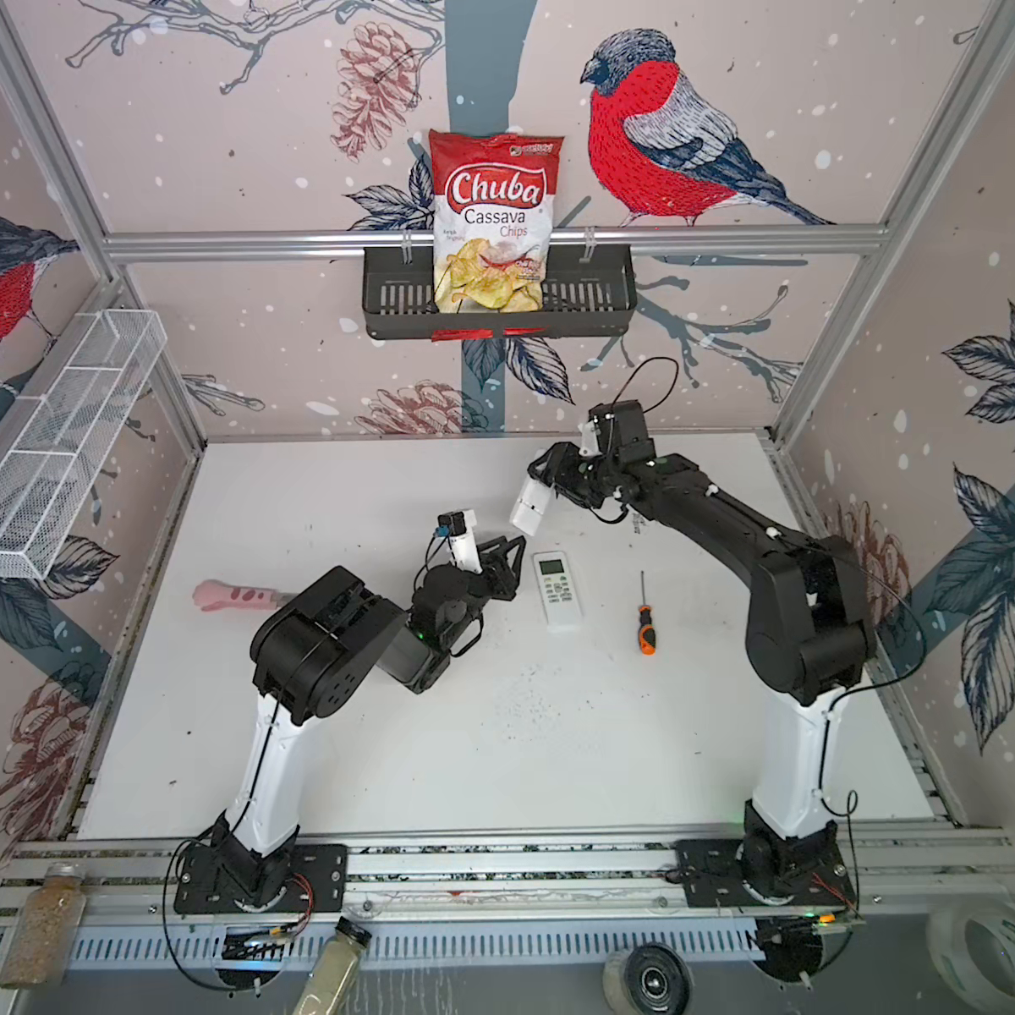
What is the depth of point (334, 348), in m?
1.13
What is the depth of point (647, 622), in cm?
96.0
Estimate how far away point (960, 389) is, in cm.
81.6
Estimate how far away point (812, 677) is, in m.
0.54
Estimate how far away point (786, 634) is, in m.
0.53
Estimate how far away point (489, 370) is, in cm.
117.7
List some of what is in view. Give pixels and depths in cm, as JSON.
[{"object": "orange black screwdriver", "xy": [648, 637], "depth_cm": 94.6}]
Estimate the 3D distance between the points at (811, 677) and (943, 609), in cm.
49.3
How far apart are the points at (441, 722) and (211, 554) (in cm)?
49.6
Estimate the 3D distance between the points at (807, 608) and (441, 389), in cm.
79.1
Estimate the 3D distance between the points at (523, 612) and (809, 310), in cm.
71.9
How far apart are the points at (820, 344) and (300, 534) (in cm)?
99.5
